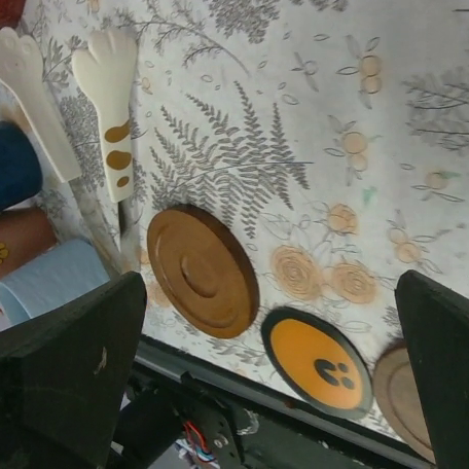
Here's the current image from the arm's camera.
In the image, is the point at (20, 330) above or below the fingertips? below
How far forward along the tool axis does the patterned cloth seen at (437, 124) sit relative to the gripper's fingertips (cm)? 7 centimetres
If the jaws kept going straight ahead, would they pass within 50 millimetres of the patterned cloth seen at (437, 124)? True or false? false
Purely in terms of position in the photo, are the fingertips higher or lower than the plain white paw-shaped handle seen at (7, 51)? lower
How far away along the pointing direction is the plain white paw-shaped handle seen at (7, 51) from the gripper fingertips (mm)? 248 millimetres
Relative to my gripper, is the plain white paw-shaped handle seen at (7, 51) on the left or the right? left
